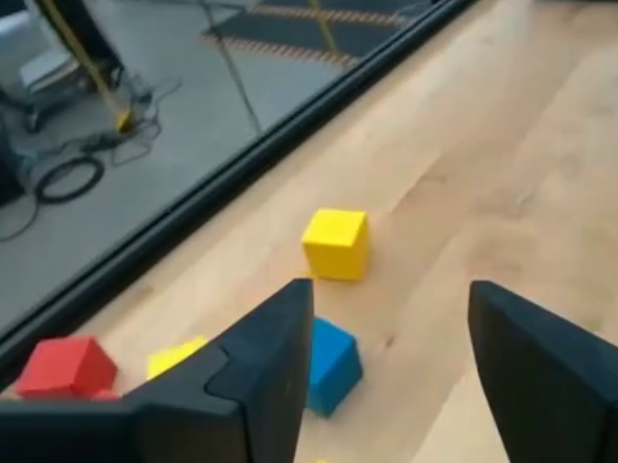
Determine whether the yellow cube at x=337, y=233 is wider than 92 millimetres.
(1) No
(2) Yes
1
How far off is the yellow cube at x=337, y=233 from whoever took this picture?
(1) 1271 millimetres
(2) 2717 millimetres
(3) 278 millimetres
(4) 595 millimetres
3
